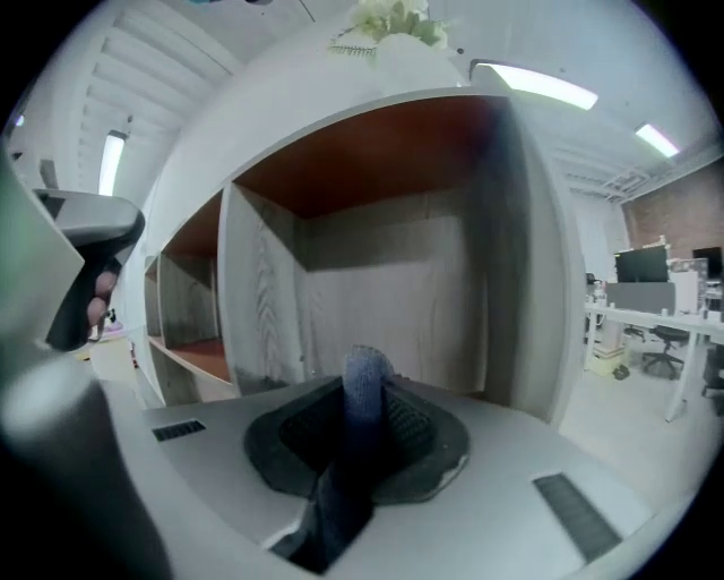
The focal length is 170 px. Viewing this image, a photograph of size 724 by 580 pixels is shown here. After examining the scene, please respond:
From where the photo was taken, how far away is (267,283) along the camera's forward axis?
0.17m

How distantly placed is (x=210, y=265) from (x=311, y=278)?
31.7cm

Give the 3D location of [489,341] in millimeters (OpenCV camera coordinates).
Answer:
(156, 63, 180)

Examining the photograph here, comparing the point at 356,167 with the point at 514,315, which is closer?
the point at 514,315

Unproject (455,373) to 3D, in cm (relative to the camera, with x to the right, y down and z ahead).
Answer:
(12.1, 10.9, 19.6)

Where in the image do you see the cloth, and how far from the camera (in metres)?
[365,372], 0.093 metres

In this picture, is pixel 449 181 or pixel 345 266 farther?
pixel 345 266

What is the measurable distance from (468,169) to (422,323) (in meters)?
0.19

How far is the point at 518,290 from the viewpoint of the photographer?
11.3cm

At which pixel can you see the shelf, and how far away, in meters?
(385, 265), 0.217 meters

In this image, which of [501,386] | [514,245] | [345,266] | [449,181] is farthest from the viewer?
[345,266]

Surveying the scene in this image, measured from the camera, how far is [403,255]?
21.0cm

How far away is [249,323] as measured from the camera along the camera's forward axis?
0.15 metres

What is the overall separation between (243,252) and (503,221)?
24.4cm

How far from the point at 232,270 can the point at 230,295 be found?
0.02 m

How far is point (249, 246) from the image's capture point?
15.2 centimetres

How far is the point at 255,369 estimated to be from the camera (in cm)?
14.5

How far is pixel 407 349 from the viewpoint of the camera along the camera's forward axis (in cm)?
21.4

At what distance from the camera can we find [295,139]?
0.328 ft
